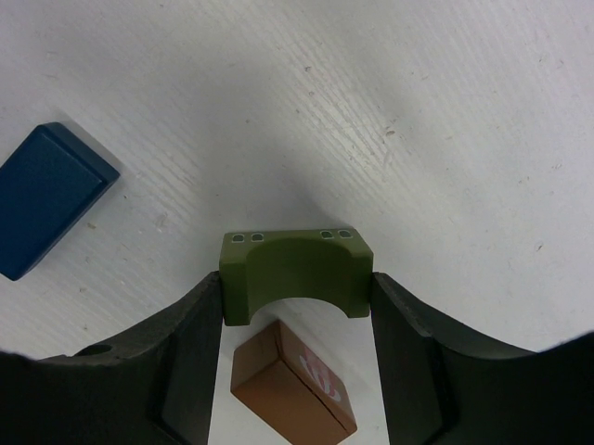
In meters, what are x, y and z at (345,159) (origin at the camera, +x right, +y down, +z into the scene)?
(0.017, -0.029, 0.155)

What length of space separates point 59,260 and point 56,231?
25 millimetres

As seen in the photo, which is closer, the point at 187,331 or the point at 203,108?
the point at 187,331

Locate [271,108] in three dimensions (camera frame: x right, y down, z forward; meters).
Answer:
(-0.013, -0.048, 0.144)

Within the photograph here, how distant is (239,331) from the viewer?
0.587 ft

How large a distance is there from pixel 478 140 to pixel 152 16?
0.139 metres

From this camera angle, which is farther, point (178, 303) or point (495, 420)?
point (178, 303)

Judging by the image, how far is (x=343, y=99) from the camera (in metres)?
0.146

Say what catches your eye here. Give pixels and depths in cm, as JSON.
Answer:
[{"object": "brown block", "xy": [292, 389], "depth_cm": 15.9}, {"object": "blue block", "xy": [46, 198], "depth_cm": 13.4}, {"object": "dark green arch block", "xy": [297, 271], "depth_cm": 15.3}]

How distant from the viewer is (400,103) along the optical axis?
149mm

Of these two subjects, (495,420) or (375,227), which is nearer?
(495,420)

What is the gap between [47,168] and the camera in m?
0.131

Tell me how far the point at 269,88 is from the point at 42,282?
13.0 centimetres

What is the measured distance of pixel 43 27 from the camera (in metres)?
0.127

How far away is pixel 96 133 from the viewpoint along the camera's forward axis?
14.1cm

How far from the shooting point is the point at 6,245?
5.44 inches

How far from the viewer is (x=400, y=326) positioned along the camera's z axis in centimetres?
9.8

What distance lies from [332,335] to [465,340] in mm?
116
